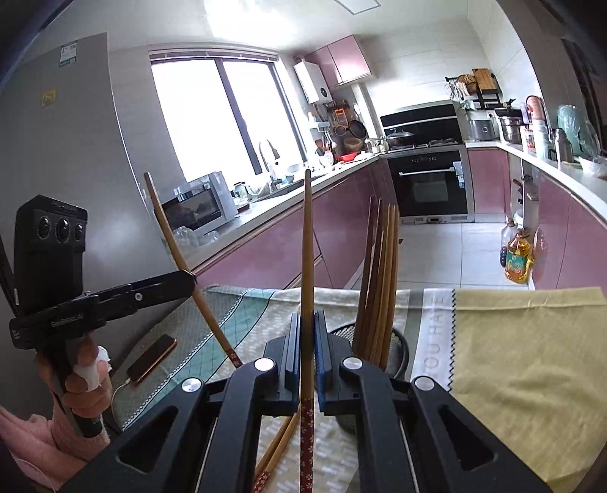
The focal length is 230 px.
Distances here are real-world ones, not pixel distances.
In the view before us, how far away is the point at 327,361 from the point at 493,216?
2524 millimetres

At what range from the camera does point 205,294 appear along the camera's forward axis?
611 mm

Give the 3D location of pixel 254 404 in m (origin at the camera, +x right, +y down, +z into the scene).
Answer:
(-0.015, 0.044, 0.061)

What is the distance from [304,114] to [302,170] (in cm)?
70.9

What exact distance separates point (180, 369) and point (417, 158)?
236.3 centimetres

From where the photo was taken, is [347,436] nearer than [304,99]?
Yes

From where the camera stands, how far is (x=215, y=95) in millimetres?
1431

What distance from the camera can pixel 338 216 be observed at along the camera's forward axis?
151.8 cm

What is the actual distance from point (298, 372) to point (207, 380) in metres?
0.340

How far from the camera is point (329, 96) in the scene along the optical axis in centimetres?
219.0

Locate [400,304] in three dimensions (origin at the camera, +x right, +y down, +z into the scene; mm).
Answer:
(151, 67, 341)

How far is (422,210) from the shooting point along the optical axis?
218.3cm

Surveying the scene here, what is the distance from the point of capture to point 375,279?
20.6cm

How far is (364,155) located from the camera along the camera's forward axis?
216.6 cm

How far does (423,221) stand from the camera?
2.229 m

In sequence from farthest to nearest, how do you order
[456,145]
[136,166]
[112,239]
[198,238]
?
1. [456,145]
2. [136,166]
3. [198,238]
4. [112,239]

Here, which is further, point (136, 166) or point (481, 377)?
point (136, 166)
